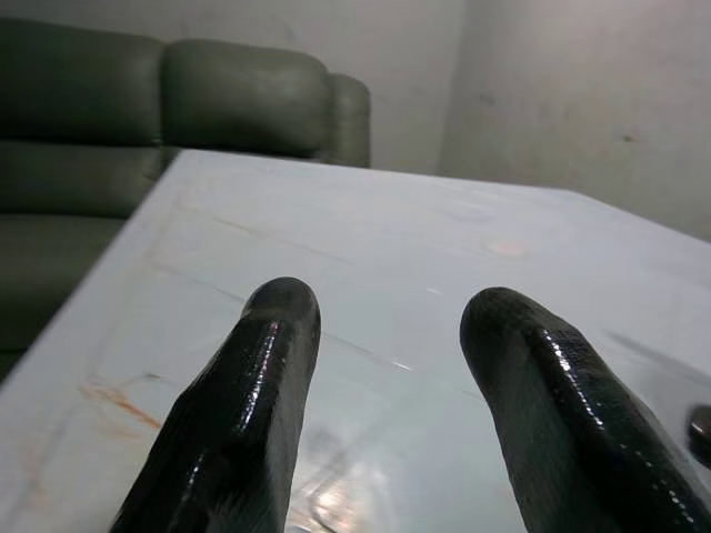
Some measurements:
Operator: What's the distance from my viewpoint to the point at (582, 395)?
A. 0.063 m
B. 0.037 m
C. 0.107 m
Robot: A
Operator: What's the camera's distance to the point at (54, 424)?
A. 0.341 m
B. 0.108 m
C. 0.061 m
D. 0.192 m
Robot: D
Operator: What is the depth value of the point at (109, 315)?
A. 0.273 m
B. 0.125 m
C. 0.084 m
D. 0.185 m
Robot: A
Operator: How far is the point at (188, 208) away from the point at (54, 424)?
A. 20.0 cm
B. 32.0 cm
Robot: B
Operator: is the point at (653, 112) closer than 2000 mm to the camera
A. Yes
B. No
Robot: A
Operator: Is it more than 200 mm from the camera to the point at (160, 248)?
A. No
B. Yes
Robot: B
